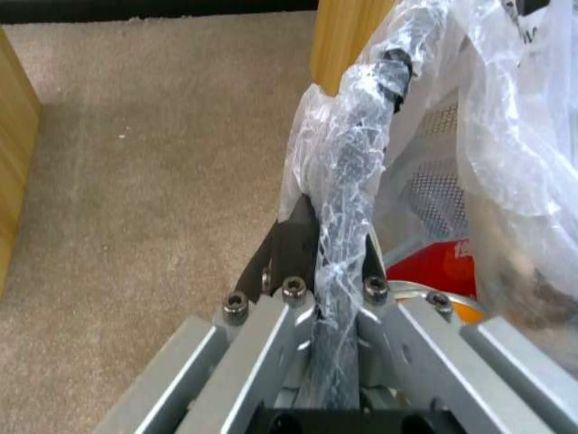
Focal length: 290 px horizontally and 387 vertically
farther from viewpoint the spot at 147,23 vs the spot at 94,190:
The spot at 147,23
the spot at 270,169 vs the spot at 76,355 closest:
The spot at 76,355
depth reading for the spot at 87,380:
16 inches
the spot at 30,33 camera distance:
29 inches
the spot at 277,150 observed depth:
26 inches
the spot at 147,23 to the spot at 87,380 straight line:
28 inches
